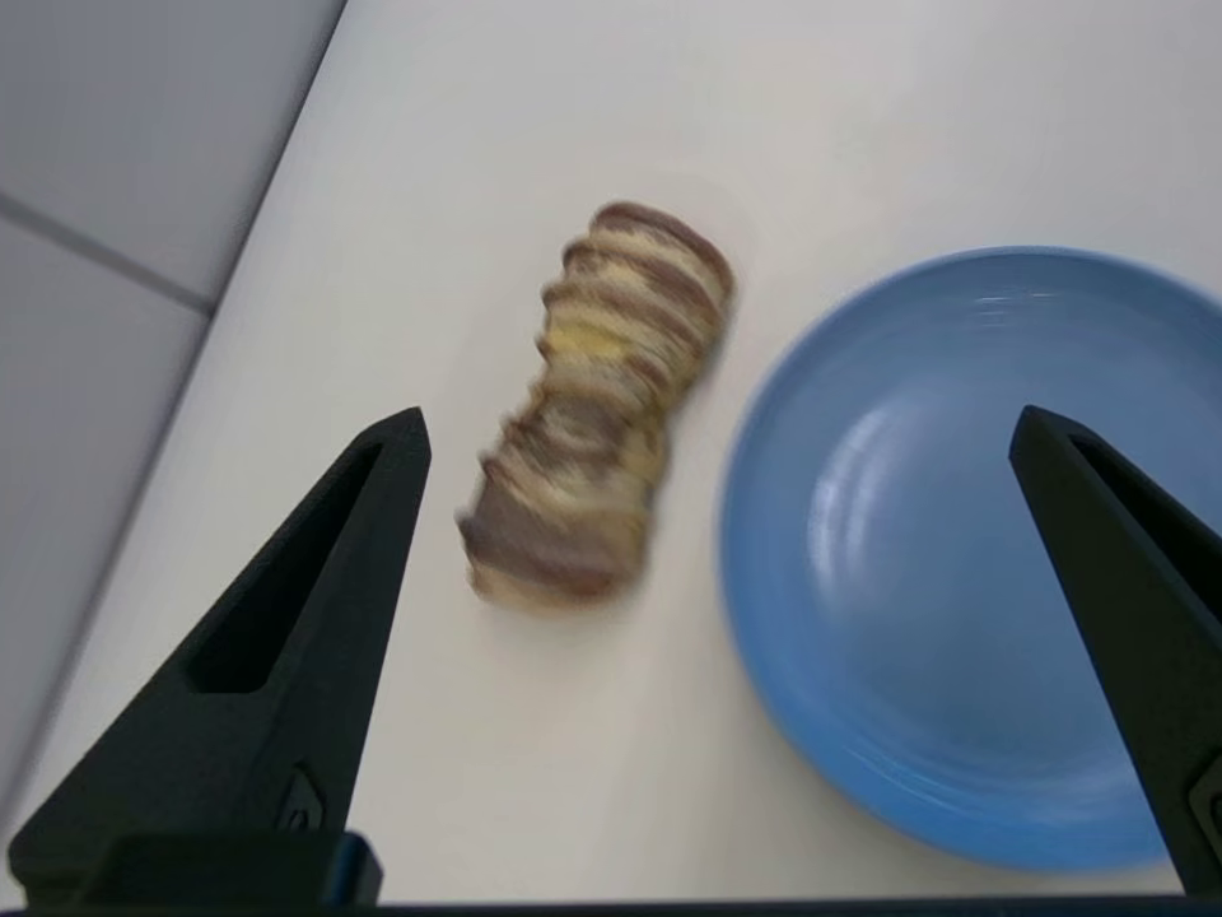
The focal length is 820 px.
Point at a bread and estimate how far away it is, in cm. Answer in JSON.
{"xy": [637, 301], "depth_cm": 28.6}
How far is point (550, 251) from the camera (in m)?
0.346
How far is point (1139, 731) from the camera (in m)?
0.093
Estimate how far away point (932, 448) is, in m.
0.297
